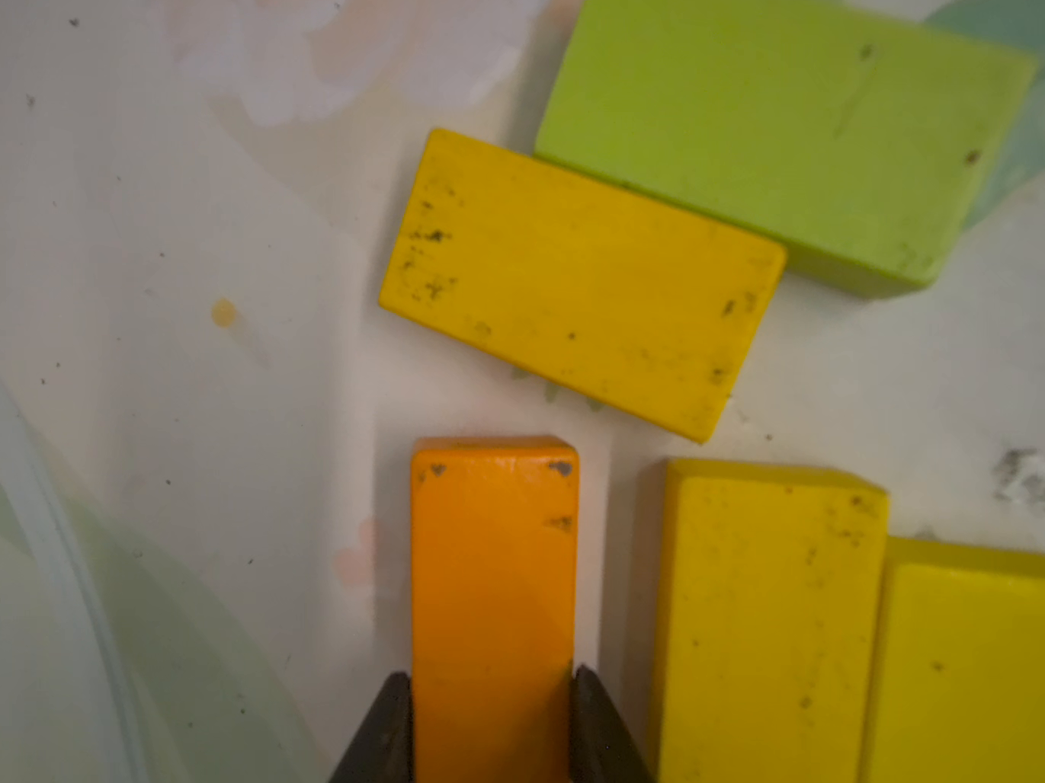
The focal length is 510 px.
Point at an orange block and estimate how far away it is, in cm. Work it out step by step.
Pixel: (494, 492)
Opposite edges: (412, 661), (571, 661)
Apparent size = 571 - 412 = 159 px
Actual size ≈ 2.8 cm
Depth = focal length × actual size / apparent size = 510 × 2.8 / 159 = 9.0 cm
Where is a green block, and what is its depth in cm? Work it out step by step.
Pixel: (814, 120)
Opposite edges: (570, 44), (979, 186)
Apparent size = √((979 - 570)² + (186 - 44)²) = 433 px
Actual size ≈ 6.4 cm
Depth = focal length × actual size / apparent size = 510 × 6.4 / 433 = 7.5 cm
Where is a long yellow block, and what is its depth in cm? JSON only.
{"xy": [1002, 628], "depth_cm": 7.7}
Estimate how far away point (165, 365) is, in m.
0.123
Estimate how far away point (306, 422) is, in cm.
11.6
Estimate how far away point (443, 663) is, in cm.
8.9
